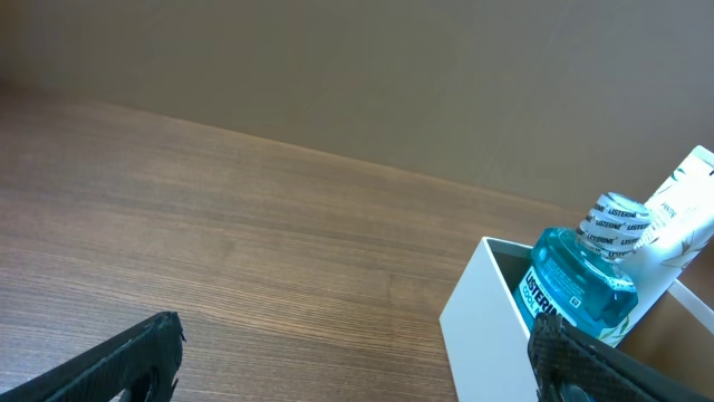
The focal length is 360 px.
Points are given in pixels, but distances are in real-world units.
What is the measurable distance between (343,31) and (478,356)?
1.466 ft

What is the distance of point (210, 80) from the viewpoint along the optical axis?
0.548 metres

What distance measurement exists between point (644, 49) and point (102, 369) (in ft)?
2.298

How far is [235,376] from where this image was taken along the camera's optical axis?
0.252 metres

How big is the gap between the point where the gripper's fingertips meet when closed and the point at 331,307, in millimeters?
241

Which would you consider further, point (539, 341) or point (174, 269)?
point (174, 269)

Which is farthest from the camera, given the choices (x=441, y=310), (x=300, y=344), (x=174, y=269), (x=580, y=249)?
(x=441, y=310)

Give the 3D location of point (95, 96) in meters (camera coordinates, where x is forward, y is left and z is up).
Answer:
(0.561, 0.410, 0.165)

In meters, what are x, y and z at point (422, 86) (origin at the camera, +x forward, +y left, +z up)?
(0.554, -0.099, 0.177)

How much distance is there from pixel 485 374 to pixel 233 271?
0.227 meters

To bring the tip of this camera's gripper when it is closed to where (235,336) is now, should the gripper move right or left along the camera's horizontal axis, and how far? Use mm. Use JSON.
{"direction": "left", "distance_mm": 93}

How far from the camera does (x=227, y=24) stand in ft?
1.662

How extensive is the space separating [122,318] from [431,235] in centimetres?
34.3

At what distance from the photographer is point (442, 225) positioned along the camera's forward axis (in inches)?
19.82

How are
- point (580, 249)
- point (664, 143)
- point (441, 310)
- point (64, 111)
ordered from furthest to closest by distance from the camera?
point (664, 143) > point (64, 111) > point (441, 310) > point (580, 249)

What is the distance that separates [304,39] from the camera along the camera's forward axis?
20.38 inches

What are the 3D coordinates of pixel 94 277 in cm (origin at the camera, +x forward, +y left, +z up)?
(29.1, 21.4, -6.1)

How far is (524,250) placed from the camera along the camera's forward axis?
0.301 meters

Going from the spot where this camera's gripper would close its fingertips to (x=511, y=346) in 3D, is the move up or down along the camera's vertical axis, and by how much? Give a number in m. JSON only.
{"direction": "down", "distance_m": 0.056}

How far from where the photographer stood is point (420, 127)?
0.589 m

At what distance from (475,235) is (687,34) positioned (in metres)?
0.419

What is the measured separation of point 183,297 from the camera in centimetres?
29.6

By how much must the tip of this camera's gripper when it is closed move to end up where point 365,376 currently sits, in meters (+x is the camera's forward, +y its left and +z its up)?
(0.181, -0.007, -0.100)

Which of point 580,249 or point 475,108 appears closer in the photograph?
point 580,249

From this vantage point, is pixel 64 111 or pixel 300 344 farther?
pixel 64 111

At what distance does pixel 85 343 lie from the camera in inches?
9.63

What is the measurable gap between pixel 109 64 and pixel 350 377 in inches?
22.15
